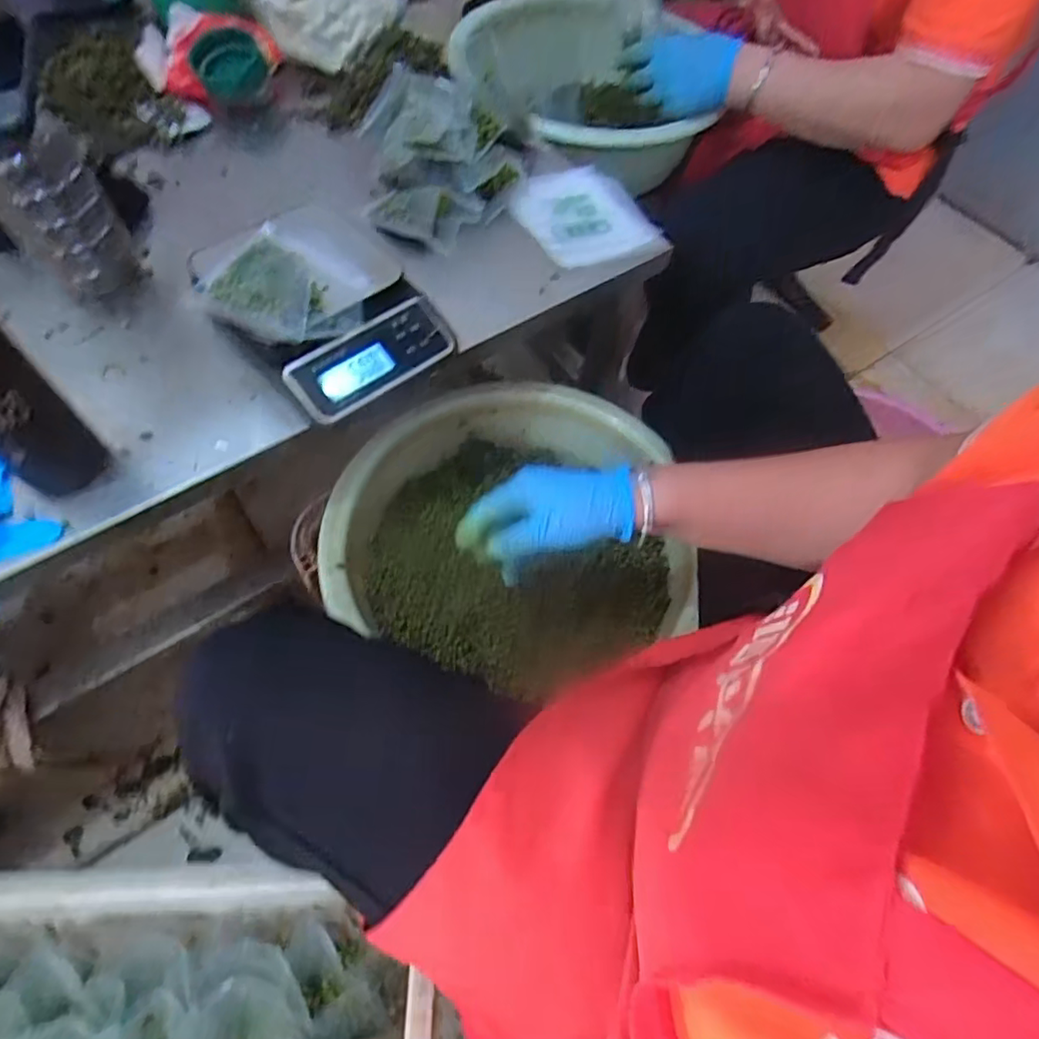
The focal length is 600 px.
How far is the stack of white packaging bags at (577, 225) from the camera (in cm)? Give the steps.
Opposite edges: (510, 196), (665, 245)
True size ≈ 17.5 cm
Apparent size = sqrt((665 - 510)^2 + (245 - 196)^2) = 163 px
Depth = focal length * true size / apparent size = 600 * 17.5 / 163 = 64.4 cm
